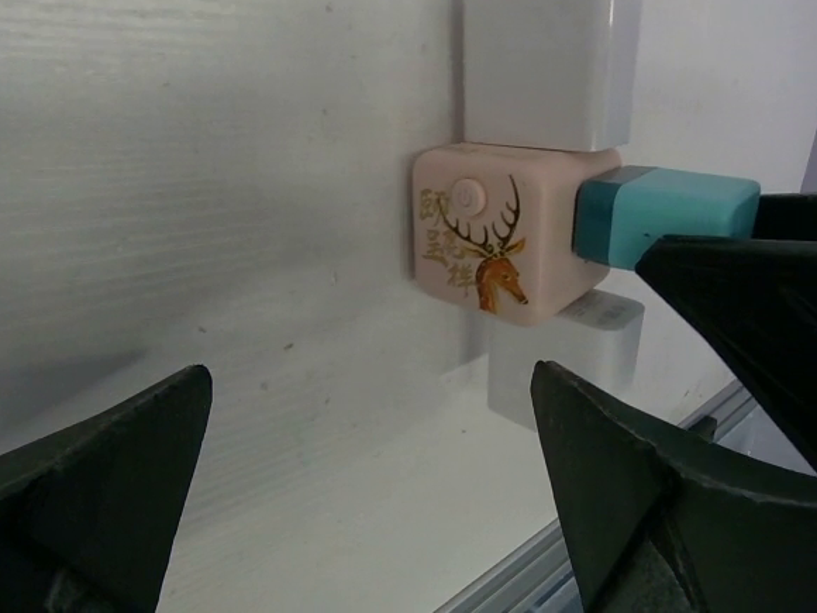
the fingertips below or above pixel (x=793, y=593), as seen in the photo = above
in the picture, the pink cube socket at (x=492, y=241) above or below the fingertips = above
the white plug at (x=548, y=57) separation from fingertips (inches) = 4
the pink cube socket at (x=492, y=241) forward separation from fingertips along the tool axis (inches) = 2
